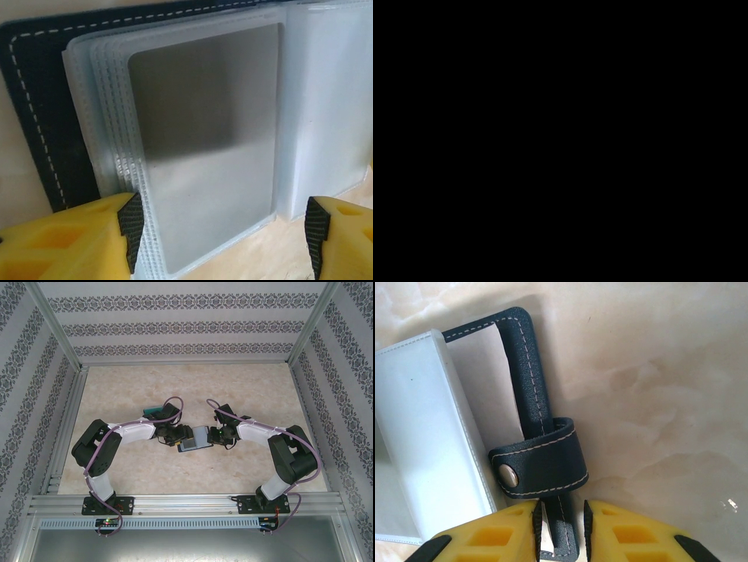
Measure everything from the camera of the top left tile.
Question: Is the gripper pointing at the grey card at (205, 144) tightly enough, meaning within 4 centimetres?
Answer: Yep

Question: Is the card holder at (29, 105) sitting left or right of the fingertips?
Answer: Left

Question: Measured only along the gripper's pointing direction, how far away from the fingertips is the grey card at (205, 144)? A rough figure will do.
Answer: 1 centimetre

